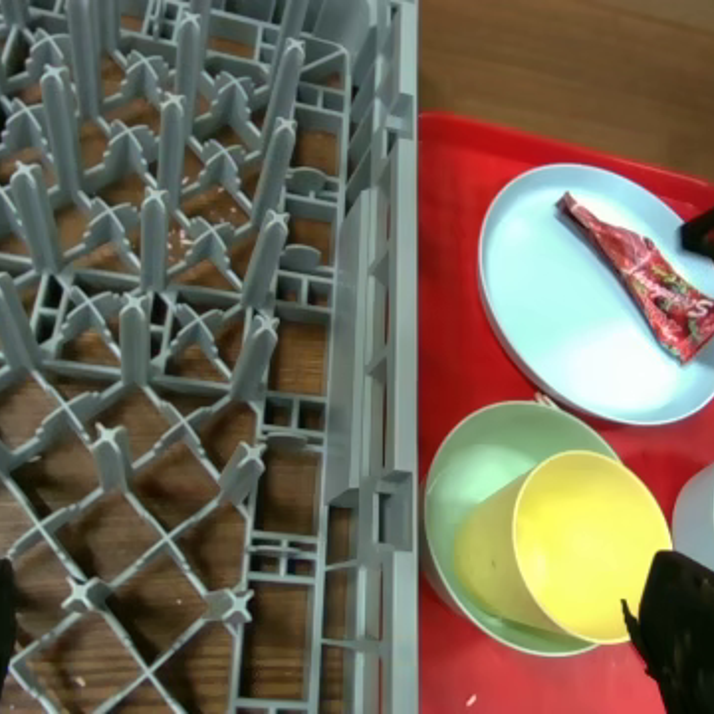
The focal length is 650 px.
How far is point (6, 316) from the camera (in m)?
0.256
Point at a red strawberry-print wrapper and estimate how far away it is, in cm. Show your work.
Pixel: (687, 316)
Edge pixels: (564, 194), (709, 339)
Span in pixels = sqrt((709 - 564)**2 + (339 - 194)**2) = 205 px
Real span ~ 13.4 cm
Distance = focal length * real span / span in pixels = 650 * 13.4 / 205 = 42.5 cm
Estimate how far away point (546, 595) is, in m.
0.307
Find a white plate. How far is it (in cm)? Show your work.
Pixel: (572, 328)
Edge pixels: (500, 193), (706, 399)
Span in pixels = sqrt((706 - 500)**2 + (399 - 193)**2) = 291 px
Real span ~ 18.3 cm
Distance = focal length * real span / span in pixels = 650 * 18.3 / 291 = 40.9 cm
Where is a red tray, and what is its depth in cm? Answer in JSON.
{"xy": [475, 155], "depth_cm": 44.9}
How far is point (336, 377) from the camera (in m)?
0.333
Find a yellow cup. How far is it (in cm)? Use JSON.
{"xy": [558, 542], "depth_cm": 31.9}
